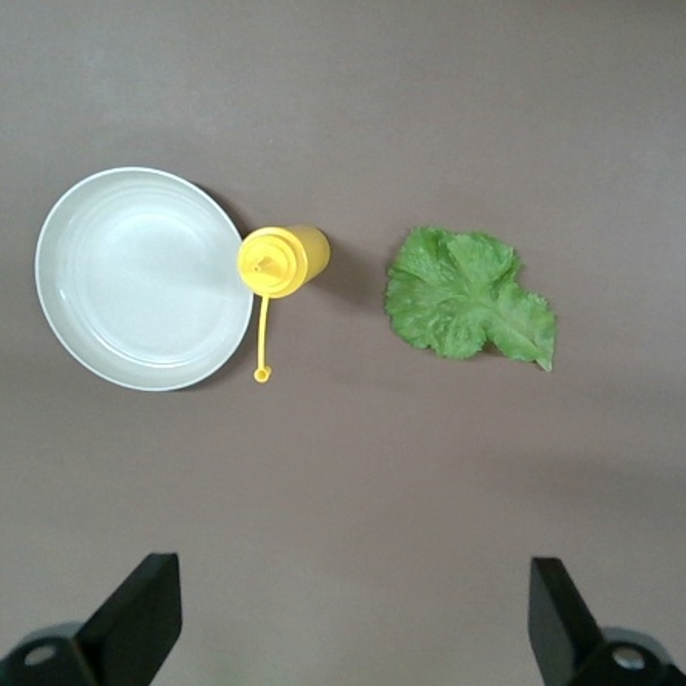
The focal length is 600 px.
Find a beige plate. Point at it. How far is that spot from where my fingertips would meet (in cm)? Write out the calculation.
Where the fingertips would meet: at (360, 571), depth ≈ 16.4 cm
Beige plate: at (141, 280), depth ≈ 54.6 cm
Forward = object depth − fingertip depth = 54.6 − 16.4 = 38.2 cm
Right of the fingertips ≈ -22.6 cm
Down from the fingertips ≈ -12.7 cm
Distance = √(forward² + right² + down²) = √(38.2² + (-22.6)² + (-12.7)²) = 46.2 cm
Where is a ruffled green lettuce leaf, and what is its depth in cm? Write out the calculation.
Position in the image: (467, 298)
Edges: (387, 286), (548, 305)
Span in pixels = √((548 − 387)² + (305 − 286)²) = 162 px
Real span ≈ 14.4 cm
Depth = focal length × real span ÷ span in pixels = 600 × 14.4 ÷ 162 = 53.3 cm
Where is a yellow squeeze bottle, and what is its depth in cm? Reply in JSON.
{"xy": [281, 261], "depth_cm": 38.9}
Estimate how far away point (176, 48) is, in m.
0.50
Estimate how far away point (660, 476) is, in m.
0.56
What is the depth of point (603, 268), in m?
0.52
